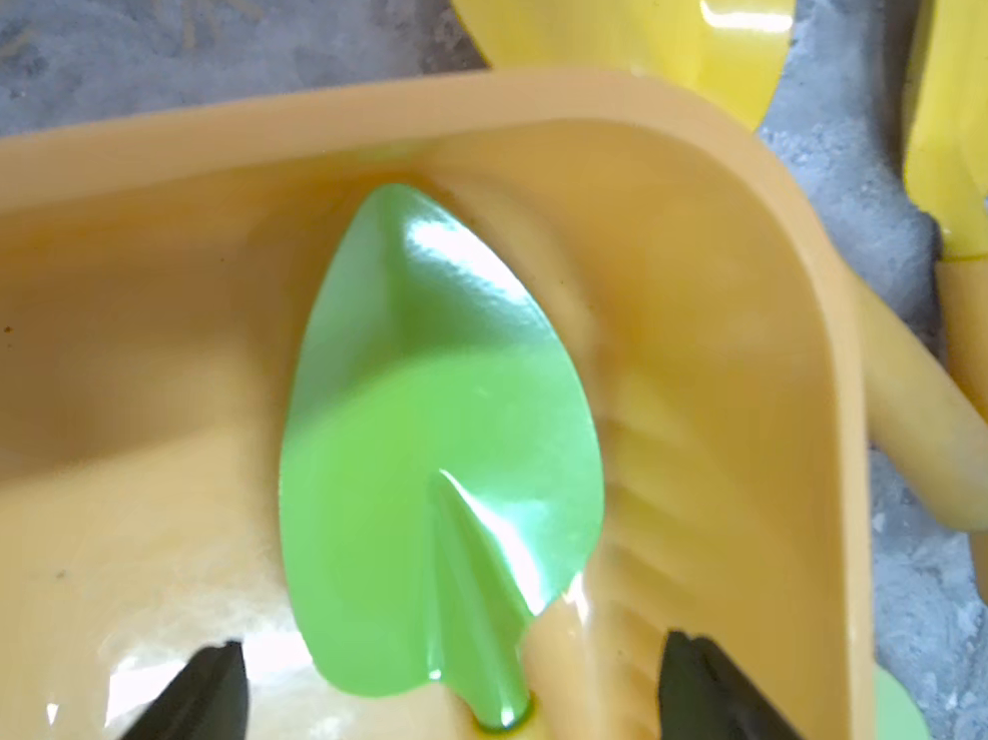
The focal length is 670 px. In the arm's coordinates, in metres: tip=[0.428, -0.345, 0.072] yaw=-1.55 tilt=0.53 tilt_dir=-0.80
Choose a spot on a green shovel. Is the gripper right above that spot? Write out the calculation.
Green shovel: at (441, 478)
Going straight down, the gripper lands at: (379, 545)
Offset right in the picture ≈ 0.012 m
Offset up in the picture ≈ 0.012 m
Picture right, in the arm's axes = (cos(yaw), sin(yaw)) = (cos(-1.55), sin(-1.55)) = (0.021, -1.000)
Picture up, in the arm's axes = (-sin(yaw), cos(yaw)) = (1.000, 0.021)
Move = offset right * picture right + offset up * picture up = 0.012 * (0.021, -1.000) + 0.012 * (1.000, 0.021) = (0.012, -0.012) m
Target = tip + move = (0.428, -0.345) + (0.012, -0.012) = (0.440, -0.357) m
Distance to move = sqrt(0.012^2 + (-0.012)^2) = 0.017 m
Lined up (within 0.02 m)? 0.017 < 0.02, so yes
